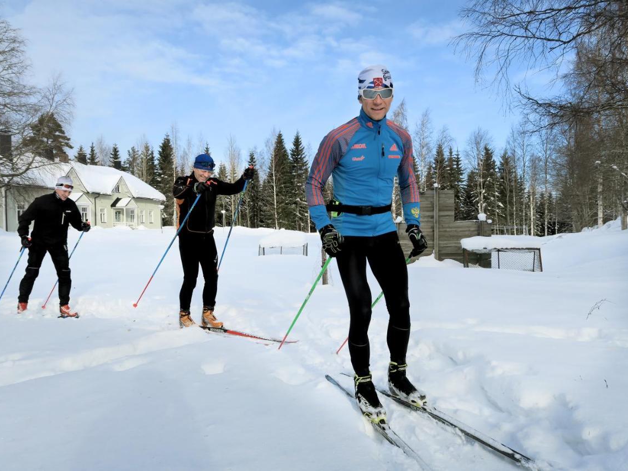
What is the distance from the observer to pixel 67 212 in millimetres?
5570

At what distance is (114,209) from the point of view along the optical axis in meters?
35.7

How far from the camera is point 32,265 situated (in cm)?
537

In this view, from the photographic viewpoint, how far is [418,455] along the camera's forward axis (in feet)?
6.11

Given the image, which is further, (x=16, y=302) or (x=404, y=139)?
(x=16, y=302)

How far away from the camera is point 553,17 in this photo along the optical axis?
4.16m

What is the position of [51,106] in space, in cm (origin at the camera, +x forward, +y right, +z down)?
(2209, -1494, -732)

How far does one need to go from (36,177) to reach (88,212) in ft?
29.9

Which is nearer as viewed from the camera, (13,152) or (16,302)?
(16,302)

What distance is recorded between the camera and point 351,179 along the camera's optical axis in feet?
8.30

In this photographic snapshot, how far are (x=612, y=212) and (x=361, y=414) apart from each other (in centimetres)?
3672

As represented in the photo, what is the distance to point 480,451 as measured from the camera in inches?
76.2

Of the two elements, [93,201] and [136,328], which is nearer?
[136,328]

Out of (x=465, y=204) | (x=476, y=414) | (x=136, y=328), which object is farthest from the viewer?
(x=465, y=204)

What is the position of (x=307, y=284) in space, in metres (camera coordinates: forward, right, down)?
(7.24, -0.12, 0.89)

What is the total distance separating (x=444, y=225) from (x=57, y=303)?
9615mm

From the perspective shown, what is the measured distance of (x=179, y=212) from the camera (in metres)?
4.67

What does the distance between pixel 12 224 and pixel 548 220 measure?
52853 millimetres

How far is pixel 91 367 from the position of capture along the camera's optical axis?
2852 millimetres

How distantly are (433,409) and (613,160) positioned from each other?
21962 mm

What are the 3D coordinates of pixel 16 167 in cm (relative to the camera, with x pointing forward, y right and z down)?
(2148, -1645, -380)

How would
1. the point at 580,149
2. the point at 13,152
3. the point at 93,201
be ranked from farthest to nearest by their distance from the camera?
the point at 93,201
the point at 13,152
the point at 580,149

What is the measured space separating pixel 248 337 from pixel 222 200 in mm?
40981
